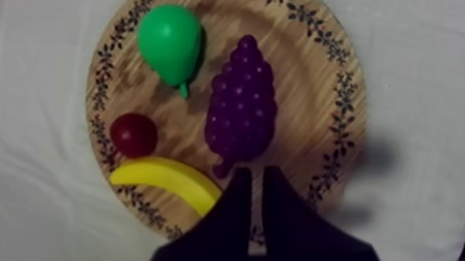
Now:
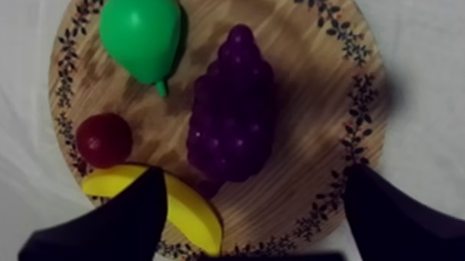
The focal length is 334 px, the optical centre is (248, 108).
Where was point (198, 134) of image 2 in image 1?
[214, 119]
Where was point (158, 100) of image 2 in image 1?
[181, 101]
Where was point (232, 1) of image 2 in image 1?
[241, 20]
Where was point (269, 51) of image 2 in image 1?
[270, 58]
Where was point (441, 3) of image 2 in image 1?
[406, 12]
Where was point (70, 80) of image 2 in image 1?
[106, 87]
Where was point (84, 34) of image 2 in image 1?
[120, 48]
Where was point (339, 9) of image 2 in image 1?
[322, 21]
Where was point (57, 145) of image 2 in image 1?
[89, 144]
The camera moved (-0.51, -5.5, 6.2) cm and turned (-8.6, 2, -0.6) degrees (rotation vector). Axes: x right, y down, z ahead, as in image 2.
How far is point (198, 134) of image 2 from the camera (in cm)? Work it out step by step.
Same point in image 1: (214, 119)
Lens distortion: small
Without the rotation = (214, 119) rotated by (8.6, -2, 0.6) degrees = (202, 68)
Shift in y = 68 - 134 = -66 px
Pixels from centre = 68 - 108 = -40 px
Depth = (focal length · move down - pixels from centre · move ahead) / shift = (334 · (-5.5) - (-40) · 6.2) / (-66) = (-1837 - (-248)) / (-66) = -1589 / (-66) = 24.1 cm
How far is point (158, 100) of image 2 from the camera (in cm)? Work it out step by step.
Same point in image 1: (181, 101)
Lens distortion: small
Without the rotation = (181, 101) rotated by (8.6, -2, 0.6) degrees = (168, 49)
Shift in y = 49 - 100 = -51 px
Pixels from centre = 49 - 108 = -59 px
Depth = (focal length · move down - pixels from centre · move ahead) / shift = (334 · (-5.5) - (-59) · 6.2) / (-51) = (-1837 - (-365.8)) / (-51) = -1471.2 / (-51) = 28.8 cm
